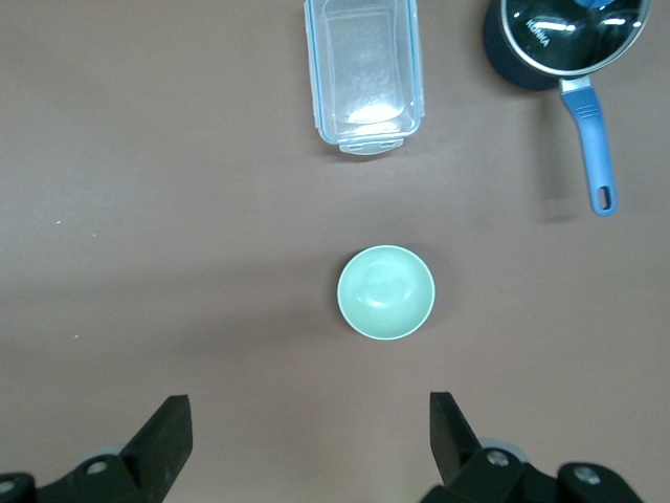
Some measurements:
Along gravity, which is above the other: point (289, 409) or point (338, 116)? point (338, 116)
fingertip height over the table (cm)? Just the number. 44.8
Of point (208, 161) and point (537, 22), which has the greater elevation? point (537, 22)
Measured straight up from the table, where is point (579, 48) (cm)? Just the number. 6.9
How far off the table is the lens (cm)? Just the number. 60.2
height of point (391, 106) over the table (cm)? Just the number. 4.9
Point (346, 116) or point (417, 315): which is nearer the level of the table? point (417, 315)
